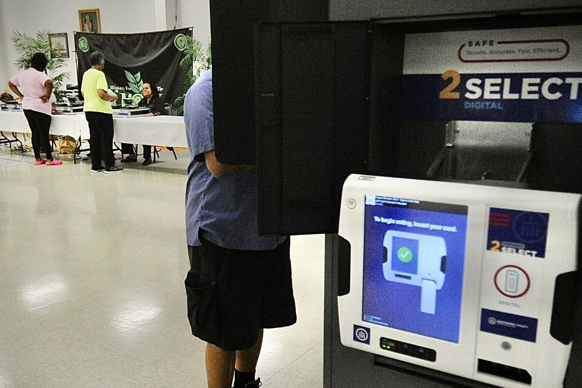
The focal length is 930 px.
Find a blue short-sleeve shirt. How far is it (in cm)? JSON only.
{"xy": [213, 192], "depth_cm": 353.3}
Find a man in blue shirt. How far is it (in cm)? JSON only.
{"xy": [230, 285], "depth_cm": 359.0}
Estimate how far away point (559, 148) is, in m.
2.857
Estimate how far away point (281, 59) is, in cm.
282.1
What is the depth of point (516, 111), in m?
2.901
